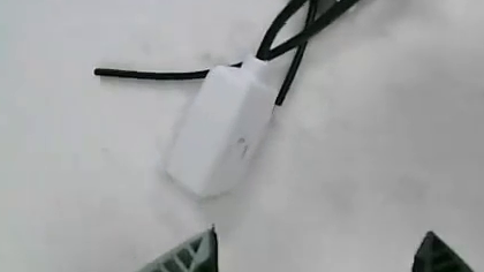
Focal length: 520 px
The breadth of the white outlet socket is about 3 cm.
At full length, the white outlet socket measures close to 6 cm.
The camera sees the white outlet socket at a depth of 19 cm.
